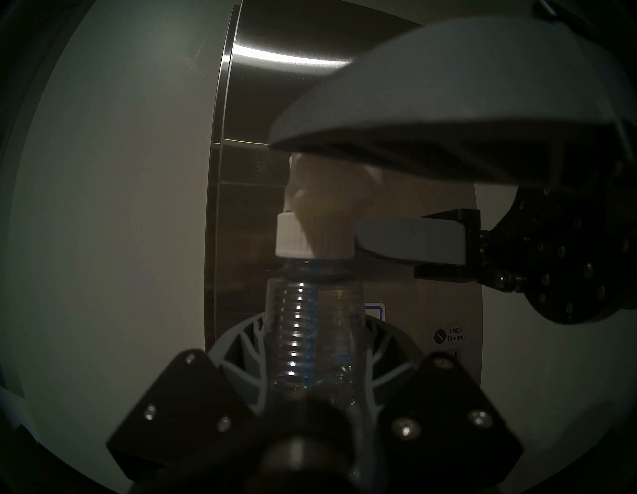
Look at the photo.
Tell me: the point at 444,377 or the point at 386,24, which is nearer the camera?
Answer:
the point at 444,377
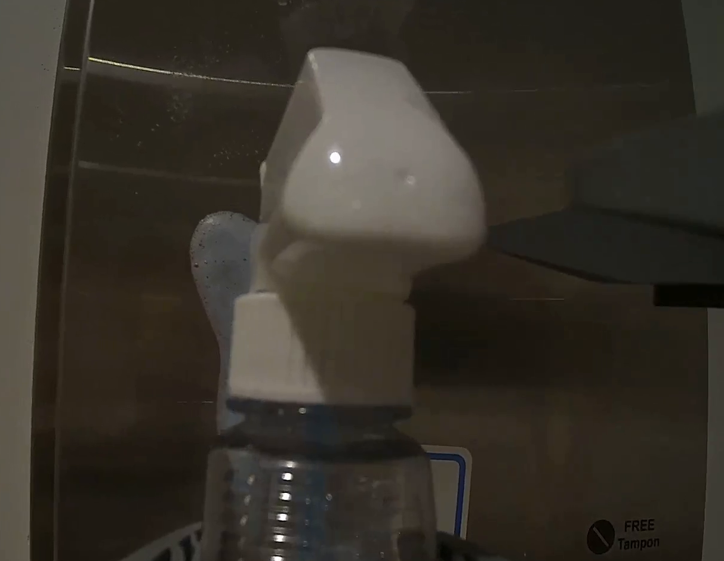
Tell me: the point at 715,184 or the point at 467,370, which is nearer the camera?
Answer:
the point at 715,184
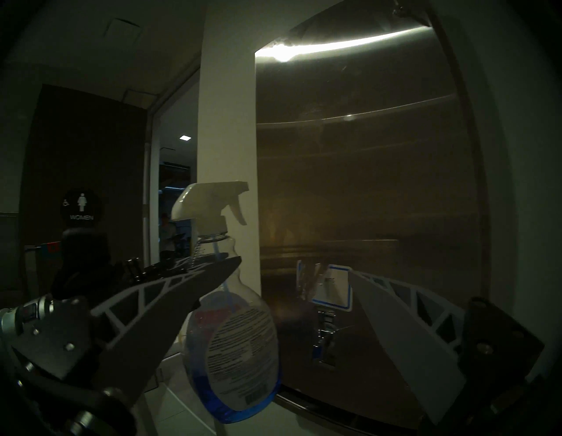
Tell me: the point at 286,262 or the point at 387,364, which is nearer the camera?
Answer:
the point at 387,364
